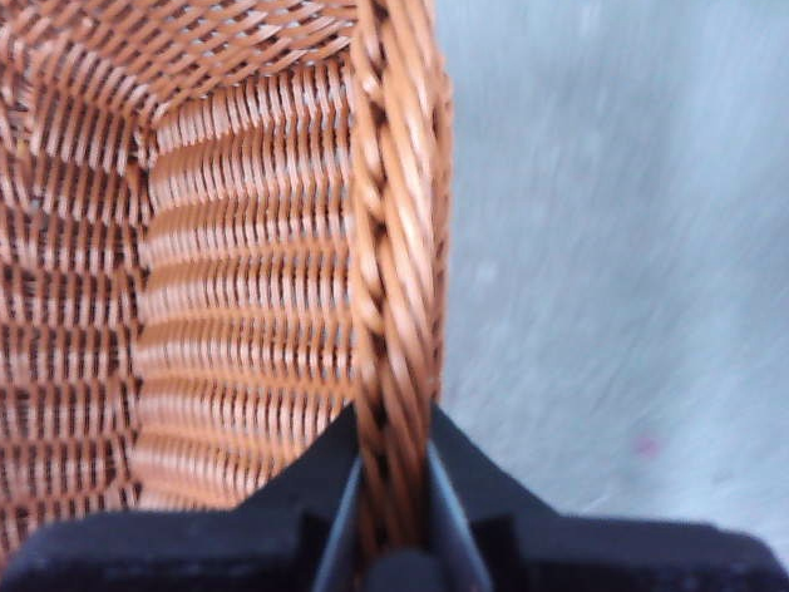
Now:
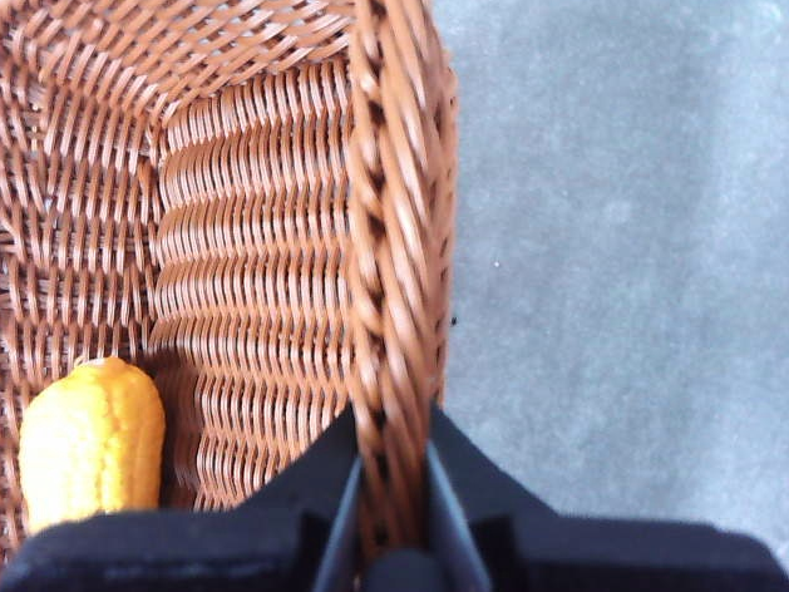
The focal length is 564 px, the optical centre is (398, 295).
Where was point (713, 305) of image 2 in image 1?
[546, 345]
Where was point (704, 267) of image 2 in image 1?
[541, 318]
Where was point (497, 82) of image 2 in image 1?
hidden
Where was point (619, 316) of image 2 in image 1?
[483, 351]
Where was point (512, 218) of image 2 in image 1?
hidden
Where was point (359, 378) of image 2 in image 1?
moved
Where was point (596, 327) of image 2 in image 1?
[467, 359]
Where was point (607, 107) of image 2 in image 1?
[481, 195]
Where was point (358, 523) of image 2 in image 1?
on the gripper
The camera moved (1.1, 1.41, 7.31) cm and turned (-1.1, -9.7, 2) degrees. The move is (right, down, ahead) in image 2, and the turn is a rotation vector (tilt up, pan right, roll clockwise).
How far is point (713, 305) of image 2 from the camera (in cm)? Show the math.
Match in image 1: (546, 345)
Lens distortion: small
Without the rotation = (546, 345) rotated by (1.1, 9.7, -2) degrees = (655, 330)
Parallax in x = 655 - 713 = -58 px
Pixels from centre = 655 - 398 = 257 px
Depth = (focal length · move right - pixels from centre · move ahead) / parallax = (564 · 1.1 - 257 · 7.31) / (-58) = (620.4 - 1878.67) / (-58) = -1258.27 / (-58) = 21.7 cm
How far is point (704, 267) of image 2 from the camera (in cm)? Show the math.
Match in image 1: (541, 318)
Lens distortion: small
Without the rotation = (541, 318) rotated by (1.1, 9.7, -2) degrees = (649, 301)
Parallax in x = 649 - 704 = -55 px
Pixels from centre = 649 - 398 = 251 px
Depth = (focal length · move right - pixels from centre · move ahead) / parallax = (564 · 1.1 - 251 · 7.31) / (-55) = (620.4 - 1834.81) / (-55) = -1214.41 / (-55) = 22.1 cm
